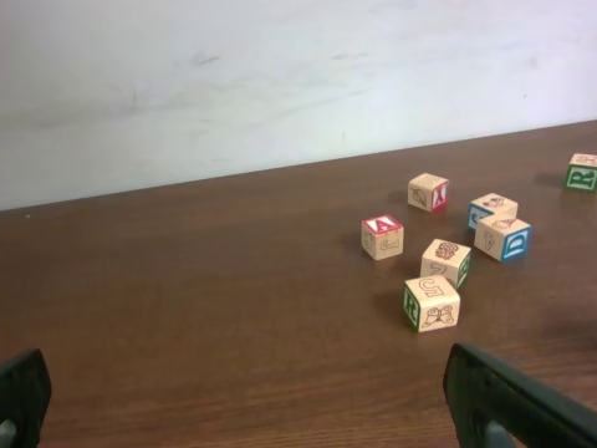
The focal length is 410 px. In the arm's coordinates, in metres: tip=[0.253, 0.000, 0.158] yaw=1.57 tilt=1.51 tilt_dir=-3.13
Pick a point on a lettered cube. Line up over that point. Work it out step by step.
Lettered cube: at (432, 300)
Going straight down, the gripper lands: below the image
Error right in the image ≈ 0.117 m
Error up in the image ≈ 0.165 m
Image right, in the arm's axes = (cos(yaw), sin(yaw)) = (cos(1.57), sin(1.57)) = (0.001, 1.000)
Image up, in the arm's axes = (-sin(yaw), cos(yaw)) = (-1.000, 0.001)
Move = error right × image right + error up × image up = 0.117 × (0.001, 1.000) + 0.165 × (-1.000, 0.001) = (-0.165, 0.117) m
Target = tip + move = (0.253, 0.000) + (-0.165, 0.117) = (0.088, 0.117) m
Length of the move = √((-0.165)² + 0.117²) = 0.202 m
Lined up before moving (within 0.02 m)? 0.202 ≥ 0.02, so no
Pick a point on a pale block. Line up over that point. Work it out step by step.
Pale block: at (445, 255)
Going straight down, the gripper lands: below the image
Error right in the image ≈ 0.147 m
Error up in the image ≈ 0.215 m
Image right, in the arm's axes = (cos(yaw), sin(yaw)) = (cos(1.57), sin(1.57)) = (0.001, 1.000)
Image up, in the arm's axes = (-sin(yaw), cos(yaw)) = (-1.000, 0.001)
Move = error right × image right + error up × image up = 0.147 × (0.001, 1.000) + 0.215 × (-1.000, 0.001) = (-0.215, 0.147) m
Target = tip + move = (0.253, 0.000) + (-0.215, 0.147) = (0.038, 0.147) m
Length of the move = √((-0.215)² + 0.147²) = 0.260 m
Lined up before moving (within 0.02 m)? 0.260 ≥ 0.02, so no
